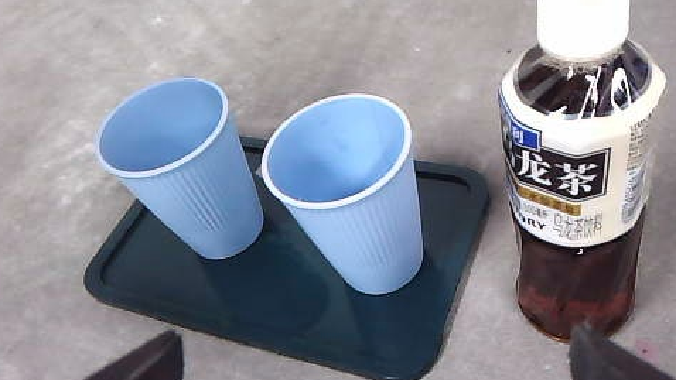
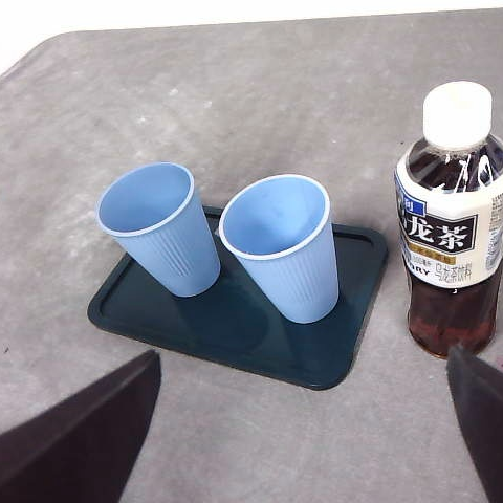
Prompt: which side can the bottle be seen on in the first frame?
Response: right

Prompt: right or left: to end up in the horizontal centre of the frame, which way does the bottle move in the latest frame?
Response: left

